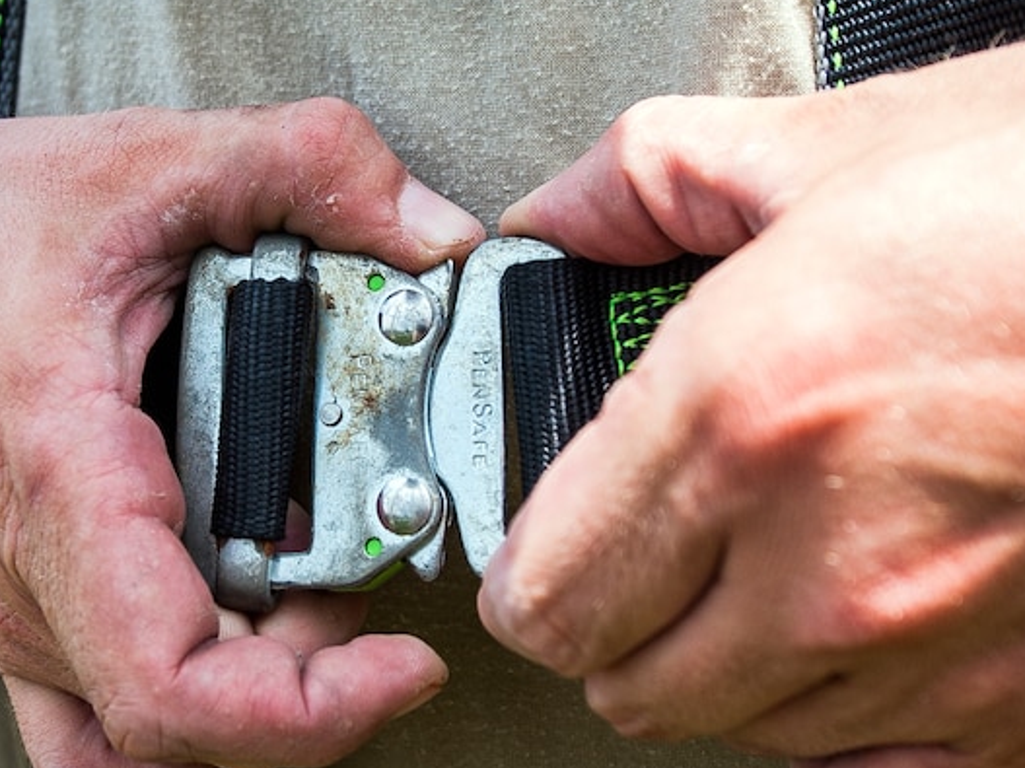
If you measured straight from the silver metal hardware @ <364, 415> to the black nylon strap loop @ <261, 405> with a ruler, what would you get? 0.7 inches
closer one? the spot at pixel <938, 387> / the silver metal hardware the spot at pixel <938, 387>
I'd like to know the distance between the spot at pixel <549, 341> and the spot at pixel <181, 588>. 2.9 inches
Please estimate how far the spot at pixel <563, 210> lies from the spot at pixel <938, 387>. 3.5 inches
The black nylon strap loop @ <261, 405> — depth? 15.2 inches
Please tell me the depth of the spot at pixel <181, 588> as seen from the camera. 14.4 inches
